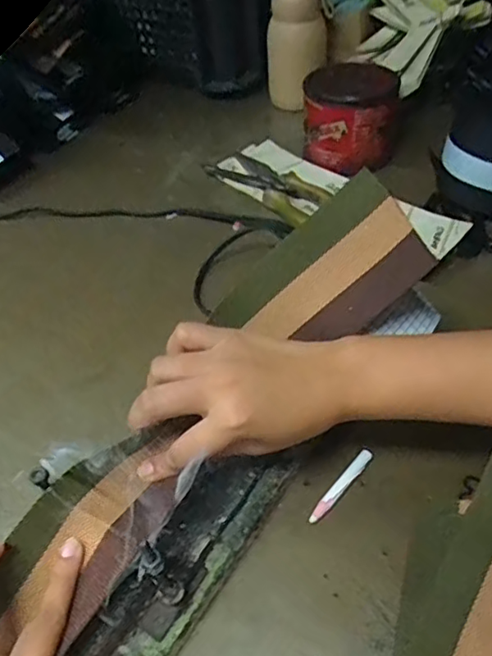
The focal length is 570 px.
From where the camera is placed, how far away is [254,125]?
2.741 ft

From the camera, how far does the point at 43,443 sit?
45.6 cm

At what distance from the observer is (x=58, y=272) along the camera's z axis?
2.036ft

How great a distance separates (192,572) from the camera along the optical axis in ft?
1.154

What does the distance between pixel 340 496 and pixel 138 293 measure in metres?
0.304

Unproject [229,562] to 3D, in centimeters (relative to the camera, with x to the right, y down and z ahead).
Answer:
(-1.1, 15.0, 35.9)

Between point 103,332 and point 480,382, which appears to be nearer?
point 480,382

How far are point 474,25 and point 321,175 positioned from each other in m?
0.295

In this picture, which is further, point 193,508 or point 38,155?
point 38,155

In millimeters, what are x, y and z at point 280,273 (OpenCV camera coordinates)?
(31, -48, 514)

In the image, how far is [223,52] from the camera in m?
0.809

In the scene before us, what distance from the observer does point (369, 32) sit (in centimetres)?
81.2

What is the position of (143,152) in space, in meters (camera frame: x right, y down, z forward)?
(-0.133, -0.225, 0.758)

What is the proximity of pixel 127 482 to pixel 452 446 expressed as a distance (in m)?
0.232

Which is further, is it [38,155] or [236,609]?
[38,155]

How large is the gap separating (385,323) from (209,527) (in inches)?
7.10

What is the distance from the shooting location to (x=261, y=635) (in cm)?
34.0

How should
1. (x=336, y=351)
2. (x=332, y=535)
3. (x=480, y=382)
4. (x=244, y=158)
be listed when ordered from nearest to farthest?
(x=480, y=382), (x=336, y=351), (x=332, y=535), (x=244, y=158)

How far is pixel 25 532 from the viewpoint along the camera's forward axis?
0.309 meters

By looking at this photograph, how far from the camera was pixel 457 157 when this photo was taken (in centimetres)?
58.2

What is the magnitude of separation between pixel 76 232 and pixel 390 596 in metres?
0.504

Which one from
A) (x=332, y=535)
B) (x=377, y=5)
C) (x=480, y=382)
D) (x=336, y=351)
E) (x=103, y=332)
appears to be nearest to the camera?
(x=480, y=382)

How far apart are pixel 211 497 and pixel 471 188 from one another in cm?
40.8
